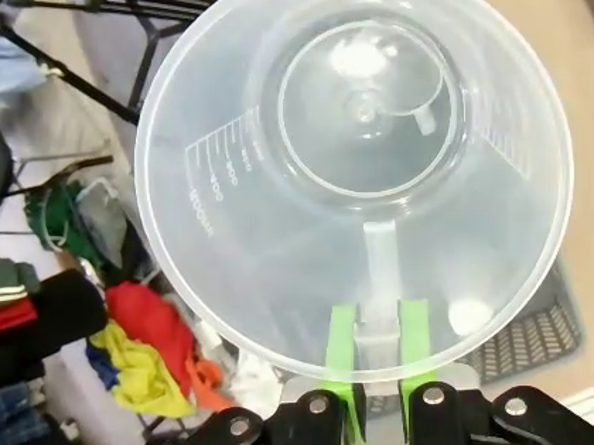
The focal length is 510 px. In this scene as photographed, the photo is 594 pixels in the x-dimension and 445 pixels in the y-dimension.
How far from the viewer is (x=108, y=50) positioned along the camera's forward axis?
1779 millimetres

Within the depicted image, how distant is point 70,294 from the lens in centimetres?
145.7

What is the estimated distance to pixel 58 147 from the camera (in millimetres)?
1894

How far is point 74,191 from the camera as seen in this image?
173.7 centimetres

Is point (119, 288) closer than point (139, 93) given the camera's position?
No

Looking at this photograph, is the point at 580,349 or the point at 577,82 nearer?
the point at 580,349

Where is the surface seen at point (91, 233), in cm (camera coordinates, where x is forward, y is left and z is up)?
(170.3, 72.0, -4.5)

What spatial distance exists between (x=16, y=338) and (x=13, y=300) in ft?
0.411

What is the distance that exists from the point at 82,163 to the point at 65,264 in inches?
15.31

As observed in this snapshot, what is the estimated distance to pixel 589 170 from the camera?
0.525 meters

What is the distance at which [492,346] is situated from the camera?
1.839 feet

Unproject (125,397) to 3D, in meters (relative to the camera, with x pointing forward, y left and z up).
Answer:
(1.699, 0.618, -0.626)

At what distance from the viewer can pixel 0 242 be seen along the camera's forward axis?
6.776ft

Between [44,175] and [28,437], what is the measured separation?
41.26 inches

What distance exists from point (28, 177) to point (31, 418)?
1.051m

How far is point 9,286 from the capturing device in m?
1.110

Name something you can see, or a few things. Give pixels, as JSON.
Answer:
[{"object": "beaker", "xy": [354, 140]}]

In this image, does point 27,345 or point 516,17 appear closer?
point 516,17
